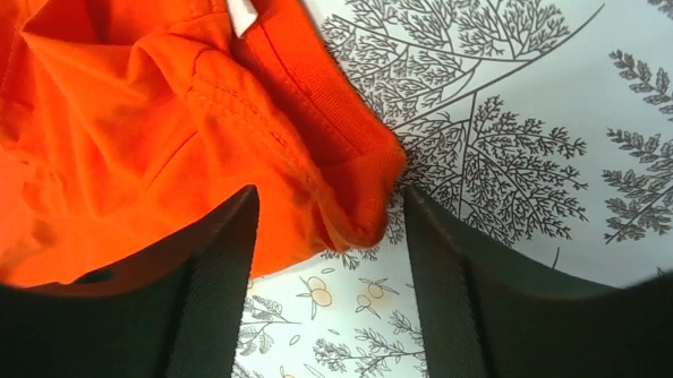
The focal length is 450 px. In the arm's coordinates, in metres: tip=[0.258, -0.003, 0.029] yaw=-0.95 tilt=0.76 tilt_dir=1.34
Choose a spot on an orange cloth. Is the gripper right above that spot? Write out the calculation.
Orange cloth: at (134, 114)
Going straight down, the gripper lands at: (330, 194)
Error right in the picture ≈ -0.097 m
Error up in the picture ≈ 0.014 m
Picture right, in the arm's axes = (cos(yaw), sin(yaw)) = (cos(-0.95), sin(-0.95)) = (0.582, -0.813)
Picture up, in the arm's axes = (-sin(yaw), cos(yaw)) = (0.813, 0.582)
Move = error right × picture right + error up × picture up = -0.097 × (0.582, -0.813) + 0.014 × (0.813, 0.582) = (-0.045, 0.087) m
Goal = tip + move = (0.258, -0.003) + (-0.045, 0.087) = (0.213, 0.084) m
Length of the move = √((-0.045)² + 0.087²) = 0.098 m
Lined up (within 0.02 m)? 0.098 ≥ 0.02, so no
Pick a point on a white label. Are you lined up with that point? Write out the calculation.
White label: at (241, 13)
Going straight down, the gripper lands at: (330, 194)
Error right in the picture ≈ -0.045 m
Error up in the picture ≈ 0.057 m
Picture right, in the arm's axes = (cos(yaw), sin(yaw)) = (cos(-0.95), sin(-0.95)) = (0.582, -0.813)
Picture up, in the arm's axes = (-sin(yaw), cos(yaw)) = (0.813, 0.582)
Move = error right × picture right + error up × picture up = -0.045 × (0.582, -0.813) + 0.057 × (0.813, 0.582) = (0.020, 0.070) m
Goal = tip + move = (0.258, -0.003) + (0.020, 0.070) = (0.278, 0.067) m
Length of the move = √(0.020² + 0.070²) = 0.073 m
Lined up (within 0.02 m)? 0.073 ≥ 0.02, so no
